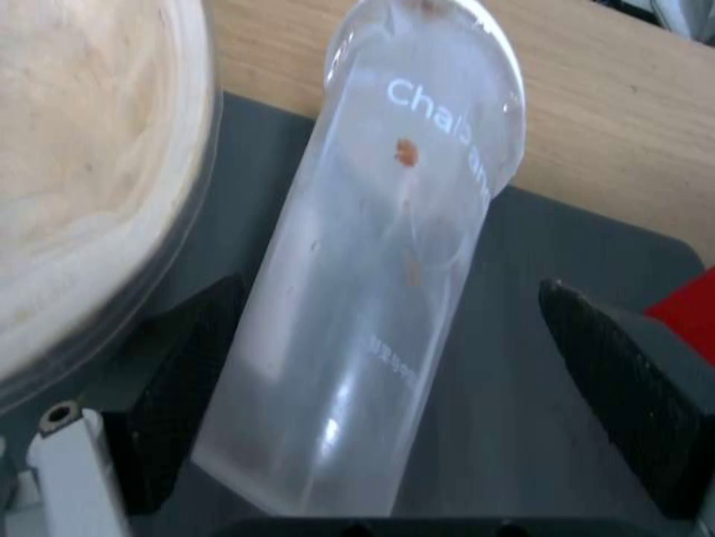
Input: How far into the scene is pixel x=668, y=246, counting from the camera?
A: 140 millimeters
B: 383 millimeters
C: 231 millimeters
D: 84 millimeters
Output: C: 231 millimeters
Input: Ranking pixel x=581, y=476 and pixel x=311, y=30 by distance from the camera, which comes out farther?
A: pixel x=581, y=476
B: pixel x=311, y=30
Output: B: pixel x=311, y=30
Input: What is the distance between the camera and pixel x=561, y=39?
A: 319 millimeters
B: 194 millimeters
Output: A: 319 millimeters
